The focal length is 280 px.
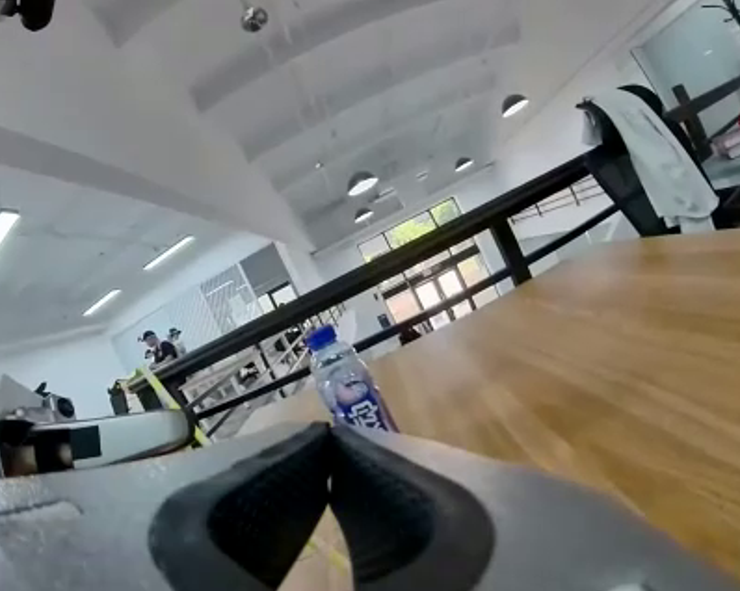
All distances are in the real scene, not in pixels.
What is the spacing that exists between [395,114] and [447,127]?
5.635ft

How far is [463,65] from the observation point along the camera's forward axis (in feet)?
14.196

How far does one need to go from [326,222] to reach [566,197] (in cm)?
579.7

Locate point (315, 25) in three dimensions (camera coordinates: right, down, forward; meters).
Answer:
(-0.522, -3.227, 2.509)

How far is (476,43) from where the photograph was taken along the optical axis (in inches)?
152.24

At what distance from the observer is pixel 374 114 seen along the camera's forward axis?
4763 mm

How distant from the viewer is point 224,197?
266.8 centimetres

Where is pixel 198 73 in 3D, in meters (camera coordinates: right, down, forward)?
(-1.864, -2.565, 2.301)

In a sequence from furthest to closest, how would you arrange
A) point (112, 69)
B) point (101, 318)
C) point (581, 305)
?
point (101, 318) → point (112, 69) → point (581, 305)

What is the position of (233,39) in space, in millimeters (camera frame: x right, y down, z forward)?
(-1373, -2808, 2163)

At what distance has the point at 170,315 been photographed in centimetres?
493.6

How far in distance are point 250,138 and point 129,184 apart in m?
3.026

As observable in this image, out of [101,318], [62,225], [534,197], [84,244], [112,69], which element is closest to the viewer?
[534,197]

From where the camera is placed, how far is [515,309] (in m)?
0.686

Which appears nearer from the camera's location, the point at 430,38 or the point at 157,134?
the point at 157,134

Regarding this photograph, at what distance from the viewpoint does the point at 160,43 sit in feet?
5.455

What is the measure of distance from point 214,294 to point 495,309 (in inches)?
219.21

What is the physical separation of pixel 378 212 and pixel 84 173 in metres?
6.273

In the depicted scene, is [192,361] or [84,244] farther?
[84,244]

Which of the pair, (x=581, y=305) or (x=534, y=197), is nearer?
(x=581, y=305)

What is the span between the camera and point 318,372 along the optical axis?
0.344 metres

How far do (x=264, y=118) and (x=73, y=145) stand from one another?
10.906 feet

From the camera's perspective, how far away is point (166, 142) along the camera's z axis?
5.951 ft
